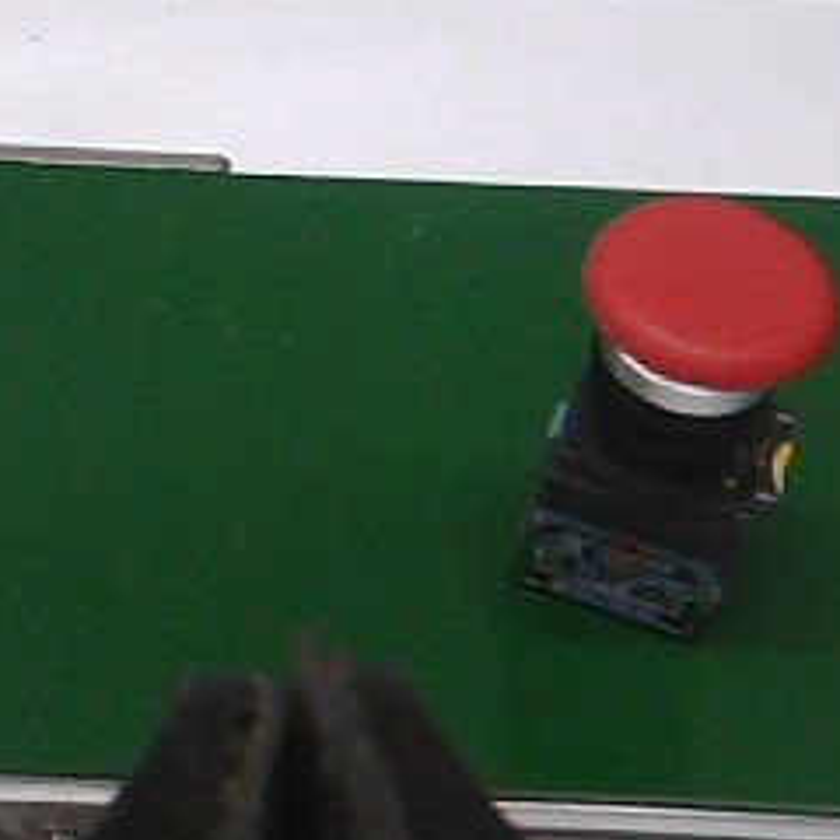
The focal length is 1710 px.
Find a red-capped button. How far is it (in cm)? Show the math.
Location: (712, 292)
Edges: (586, 292), (834, 292)
Size in the image = 834 - 586 = 248 px
Actual size ≈ 3.8 cm
Distance from the camera = focal length · actual size / size in the image = 1710 · 3.8 / 248 = 26.2 cm
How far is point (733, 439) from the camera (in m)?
0.280
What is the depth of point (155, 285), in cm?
36.3
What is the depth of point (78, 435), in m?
0.337
